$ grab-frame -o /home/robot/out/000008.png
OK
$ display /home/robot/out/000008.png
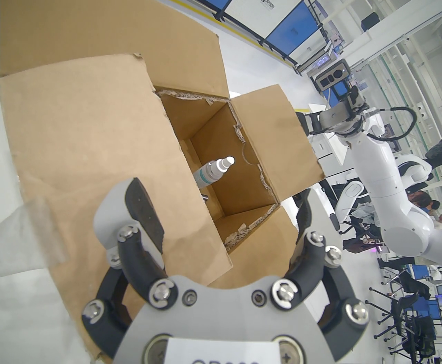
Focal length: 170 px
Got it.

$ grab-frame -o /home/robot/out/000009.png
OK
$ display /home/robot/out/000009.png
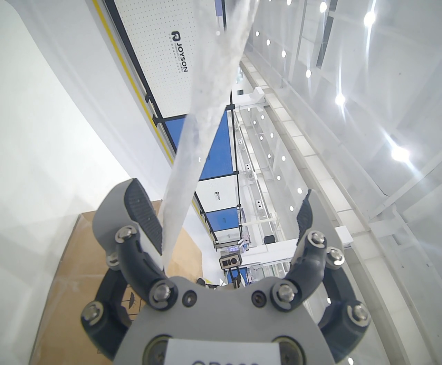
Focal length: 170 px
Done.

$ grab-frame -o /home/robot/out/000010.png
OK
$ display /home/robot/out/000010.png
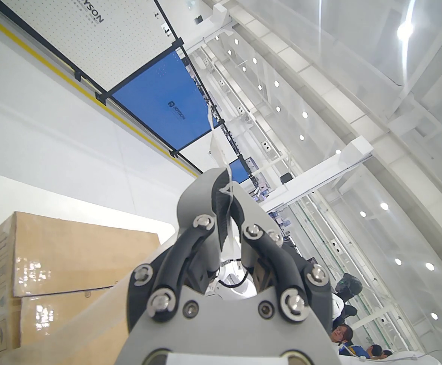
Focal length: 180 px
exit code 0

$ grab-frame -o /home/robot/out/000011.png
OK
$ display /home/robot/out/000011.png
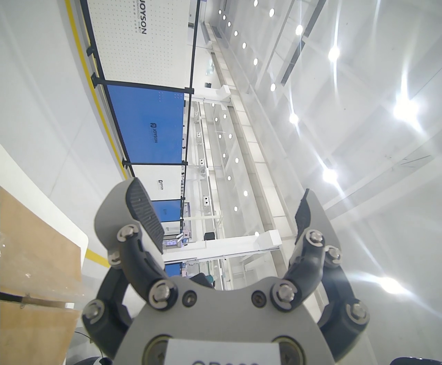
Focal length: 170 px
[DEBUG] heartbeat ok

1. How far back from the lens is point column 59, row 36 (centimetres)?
118.2
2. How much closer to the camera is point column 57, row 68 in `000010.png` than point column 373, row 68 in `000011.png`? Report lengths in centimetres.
219.3
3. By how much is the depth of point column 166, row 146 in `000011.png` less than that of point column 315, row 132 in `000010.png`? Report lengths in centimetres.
321.7
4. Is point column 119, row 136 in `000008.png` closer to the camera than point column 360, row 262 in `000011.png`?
Yes
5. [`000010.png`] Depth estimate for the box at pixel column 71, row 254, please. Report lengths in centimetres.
27.1
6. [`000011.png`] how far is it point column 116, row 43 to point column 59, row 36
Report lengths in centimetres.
52.3
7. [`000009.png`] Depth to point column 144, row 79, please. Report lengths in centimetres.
191.5
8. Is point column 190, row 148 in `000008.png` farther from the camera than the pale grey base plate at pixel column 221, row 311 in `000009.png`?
Yes
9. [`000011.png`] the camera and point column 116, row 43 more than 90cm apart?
Yes
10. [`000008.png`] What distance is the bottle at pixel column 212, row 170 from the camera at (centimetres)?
30.2
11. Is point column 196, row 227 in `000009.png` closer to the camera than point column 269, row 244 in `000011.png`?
Yes
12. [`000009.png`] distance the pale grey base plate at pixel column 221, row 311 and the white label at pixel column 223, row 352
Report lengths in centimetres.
1.2
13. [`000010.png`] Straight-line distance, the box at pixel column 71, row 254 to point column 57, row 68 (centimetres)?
224.0
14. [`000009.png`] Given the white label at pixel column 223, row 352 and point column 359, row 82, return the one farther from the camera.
point column 359, row 82
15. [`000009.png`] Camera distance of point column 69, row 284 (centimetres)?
21.4
